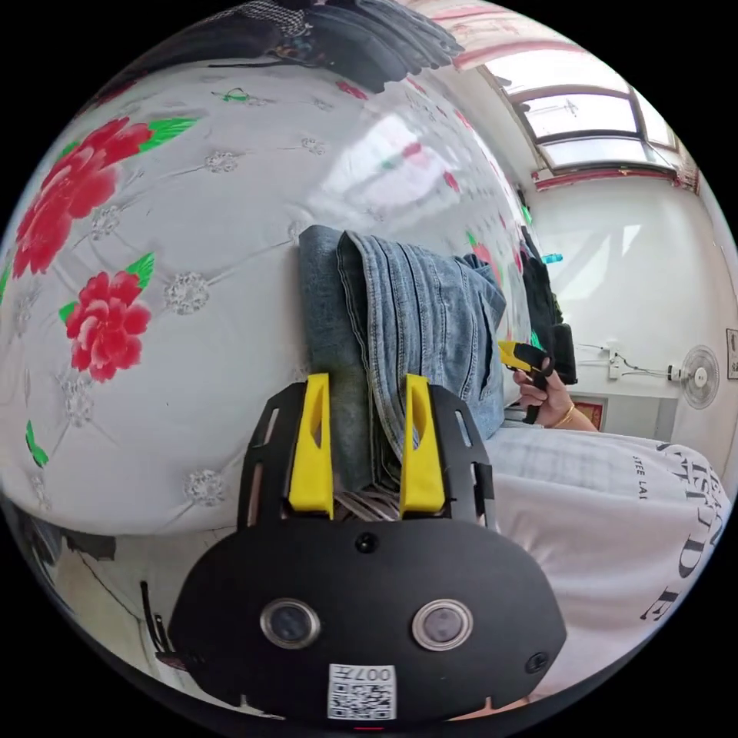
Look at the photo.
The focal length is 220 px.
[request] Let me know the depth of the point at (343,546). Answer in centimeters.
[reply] 4.5
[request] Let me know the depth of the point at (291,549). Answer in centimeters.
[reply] 4.3
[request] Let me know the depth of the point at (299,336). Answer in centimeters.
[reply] 19.6
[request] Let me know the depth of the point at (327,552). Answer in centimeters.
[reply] 4.3
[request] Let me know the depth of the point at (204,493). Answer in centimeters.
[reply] 12.7
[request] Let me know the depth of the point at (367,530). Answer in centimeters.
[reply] 4.9
